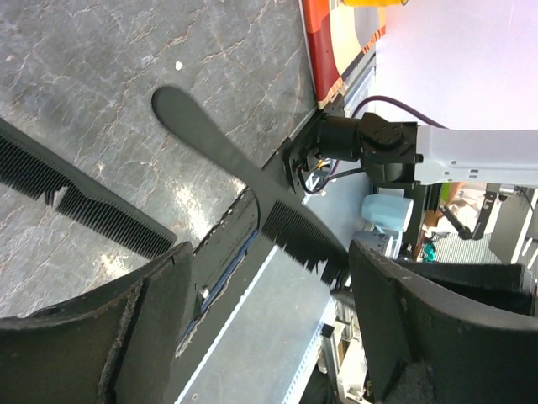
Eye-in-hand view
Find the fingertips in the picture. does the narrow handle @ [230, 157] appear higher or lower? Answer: In the picture, the narrow handle @ [230, 157] appears higher than the fingertips.
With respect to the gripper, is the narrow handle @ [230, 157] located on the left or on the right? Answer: The narrow handle @ [230, 157]? left.
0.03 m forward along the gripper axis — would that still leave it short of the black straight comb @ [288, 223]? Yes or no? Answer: Yes
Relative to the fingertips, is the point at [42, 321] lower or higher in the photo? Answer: In the photo, the point at [42, 321] appears lower than the fingertips.
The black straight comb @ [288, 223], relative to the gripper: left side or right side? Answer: Hmm, right.
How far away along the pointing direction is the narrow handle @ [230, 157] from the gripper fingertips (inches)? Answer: Something like 2.1 in.
